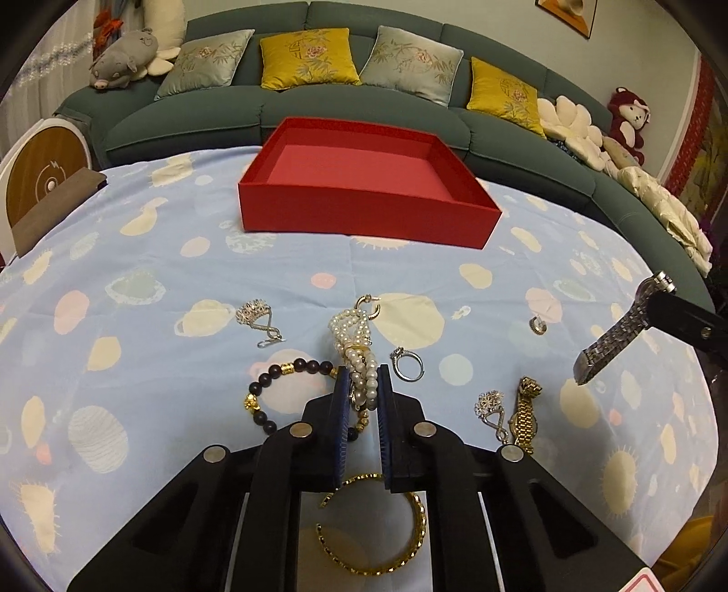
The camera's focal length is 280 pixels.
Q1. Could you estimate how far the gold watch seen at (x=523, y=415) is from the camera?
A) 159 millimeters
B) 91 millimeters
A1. A

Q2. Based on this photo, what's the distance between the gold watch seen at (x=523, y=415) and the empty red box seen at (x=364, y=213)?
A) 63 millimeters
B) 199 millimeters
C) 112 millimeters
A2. B

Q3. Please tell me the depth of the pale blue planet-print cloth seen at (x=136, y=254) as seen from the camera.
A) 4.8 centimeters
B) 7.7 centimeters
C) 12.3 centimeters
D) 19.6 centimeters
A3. D

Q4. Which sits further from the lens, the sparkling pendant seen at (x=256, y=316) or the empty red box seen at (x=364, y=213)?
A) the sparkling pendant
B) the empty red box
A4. B

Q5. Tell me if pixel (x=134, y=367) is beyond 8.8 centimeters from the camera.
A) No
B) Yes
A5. B

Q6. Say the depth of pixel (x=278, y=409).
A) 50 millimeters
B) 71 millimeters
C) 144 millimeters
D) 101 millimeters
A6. C

